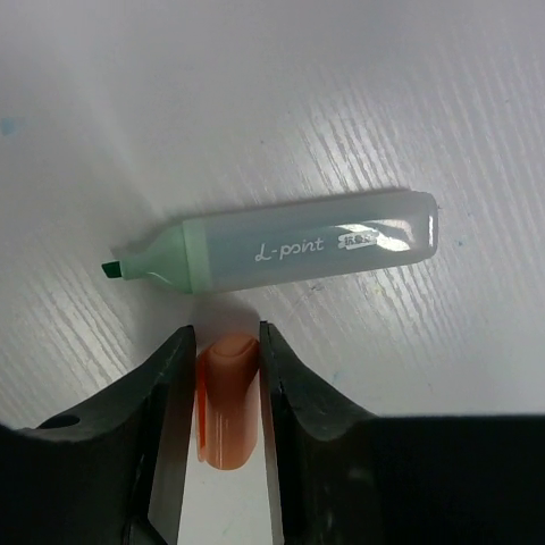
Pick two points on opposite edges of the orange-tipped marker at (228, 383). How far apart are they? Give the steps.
Physical size ≈ 4.3 cm
Edge pixels: (228, 335), (228, 469)
Apparent size = 469 − 335 = 134 px
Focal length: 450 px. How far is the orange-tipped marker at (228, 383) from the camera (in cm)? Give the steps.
Distance = focal length × physical size / apparent size = 450 × 4.3 / 134 = 14.4 cm
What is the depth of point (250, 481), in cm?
17.0
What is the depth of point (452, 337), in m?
0.16
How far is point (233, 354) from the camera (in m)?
0.14
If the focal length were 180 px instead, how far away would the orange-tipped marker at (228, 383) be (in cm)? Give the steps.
Distance = focal length × physical size / apparent size = 180 × 4.3 / 134 = 5.8 cm
